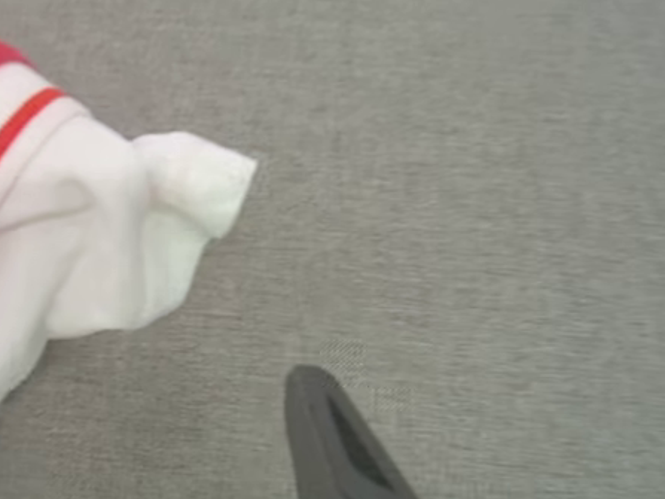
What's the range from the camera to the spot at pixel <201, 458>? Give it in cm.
17.6

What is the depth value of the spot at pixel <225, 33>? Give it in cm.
23.9

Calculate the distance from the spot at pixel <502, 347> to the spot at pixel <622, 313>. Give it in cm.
3.5

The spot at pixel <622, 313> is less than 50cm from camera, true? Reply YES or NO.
YES

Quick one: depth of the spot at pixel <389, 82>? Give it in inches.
9.5

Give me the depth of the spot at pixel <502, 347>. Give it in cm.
20.7

